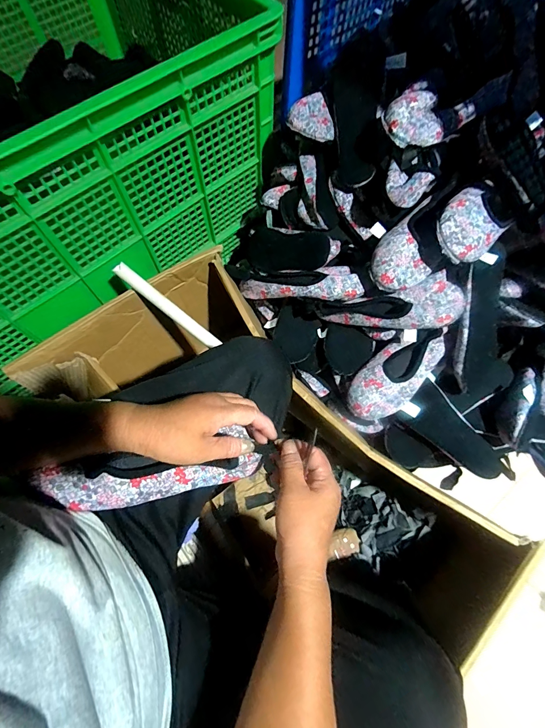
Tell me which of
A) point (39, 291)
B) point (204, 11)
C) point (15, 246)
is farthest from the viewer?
point (204, 11)

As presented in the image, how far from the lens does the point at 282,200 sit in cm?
71.8

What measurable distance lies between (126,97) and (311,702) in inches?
27.94

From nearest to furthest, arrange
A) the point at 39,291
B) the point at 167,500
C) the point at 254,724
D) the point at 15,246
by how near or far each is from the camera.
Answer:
the point at 254,724 → the point at 167,500 → the point at 15,246 → the point at 39,291

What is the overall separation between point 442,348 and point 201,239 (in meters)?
0.578

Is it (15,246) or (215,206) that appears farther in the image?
(215,206)

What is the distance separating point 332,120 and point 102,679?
2.754 feet

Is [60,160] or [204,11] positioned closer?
[60,160]

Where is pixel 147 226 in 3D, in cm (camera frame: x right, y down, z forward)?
(-24.4, -26.7, 67.2)

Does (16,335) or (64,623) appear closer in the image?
(64,623)

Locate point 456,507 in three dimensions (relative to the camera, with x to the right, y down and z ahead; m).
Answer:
(0.271, 0.211, 0.506)

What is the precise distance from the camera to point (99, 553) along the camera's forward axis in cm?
33.9

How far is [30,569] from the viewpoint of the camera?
23.5 centimetres

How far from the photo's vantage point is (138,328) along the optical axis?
704 mm

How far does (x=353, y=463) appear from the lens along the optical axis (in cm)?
77.1

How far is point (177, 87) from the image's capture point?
0.526 metres

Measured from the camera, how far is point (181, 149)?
0.612m

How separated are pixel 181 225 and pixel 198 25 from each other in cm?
39.3

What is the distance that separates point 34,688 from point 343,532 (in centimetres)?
58.4

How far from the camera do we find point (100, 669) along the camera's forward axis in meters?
0.269

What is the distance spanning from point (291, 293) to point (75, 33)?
953mm

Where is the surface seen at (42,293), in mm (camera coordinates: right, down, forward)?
(-410, -126, 611)

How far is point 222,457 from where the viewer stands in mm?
343
